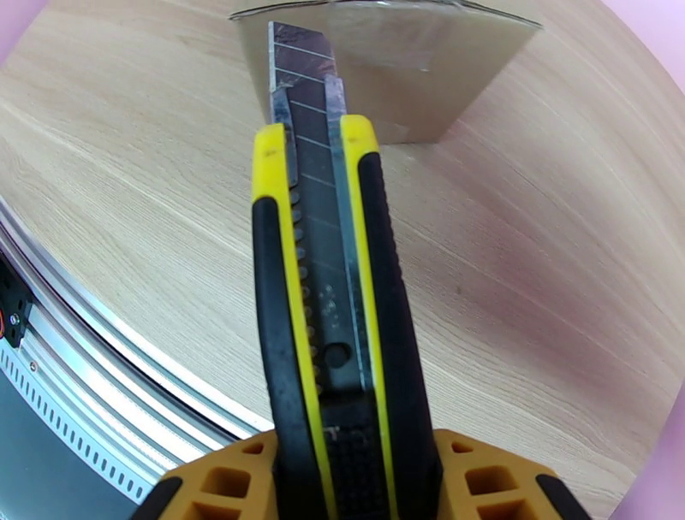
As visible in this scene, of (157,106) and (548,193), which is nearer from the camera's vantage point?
(157,106)

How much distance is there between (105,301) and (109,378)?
6.9cm

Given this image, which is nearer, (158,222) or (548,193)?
(158,222)

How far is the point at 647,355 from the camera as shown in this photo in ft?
0.999

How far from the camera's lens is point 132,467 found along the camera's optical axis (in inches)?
9.52

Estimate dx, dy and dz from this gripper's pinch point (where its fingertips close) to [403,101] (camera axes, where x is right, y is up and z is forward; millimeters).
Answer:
(27, 145, 101)

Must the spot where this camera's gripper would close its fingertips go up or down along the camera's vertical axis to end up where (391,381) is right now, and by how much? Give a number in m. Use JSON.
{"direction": "up", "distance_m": 0.027}

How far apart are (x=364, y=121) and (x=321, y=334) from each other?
4.9 cm

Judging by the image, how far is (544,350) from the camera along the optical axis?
0.285 m

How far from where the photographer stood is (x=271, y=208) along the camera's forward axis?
7.3 cm

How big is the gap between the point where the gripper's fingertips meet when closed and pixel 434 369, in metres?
0.196

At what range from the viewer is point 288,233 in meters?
0.073

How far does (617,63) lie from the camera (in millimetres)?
310

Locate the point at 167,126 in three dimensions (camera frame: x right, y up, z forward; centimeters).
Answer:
(-15.7, 12.0, 25.3)

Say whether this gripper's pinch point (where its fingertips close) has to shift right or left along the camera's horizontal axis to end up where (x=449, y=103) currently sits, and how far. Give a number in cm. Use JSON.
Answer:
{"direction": "right", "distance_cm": 5.6}

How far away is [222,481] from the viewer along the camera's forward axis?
6.9 cm

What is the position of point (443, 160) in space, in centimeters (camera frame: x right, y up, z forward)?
(7.4, 8.8, 27.8)

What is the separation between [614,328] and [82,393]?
0.534m

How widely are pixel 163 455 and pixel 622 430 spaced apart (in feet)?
1.637

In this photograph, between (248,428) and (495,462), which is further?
(248,428)

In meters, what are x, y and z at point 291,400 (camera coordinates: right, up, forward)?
(-0.012, -0.026, 0.067)

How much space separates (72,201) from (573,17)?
2.018 feet

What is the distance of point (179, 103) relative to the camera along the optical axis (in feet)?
0.835

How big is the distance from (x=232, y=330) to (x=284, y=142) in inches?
8.25

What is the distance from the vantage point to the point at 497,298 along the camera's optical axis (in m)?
0.280
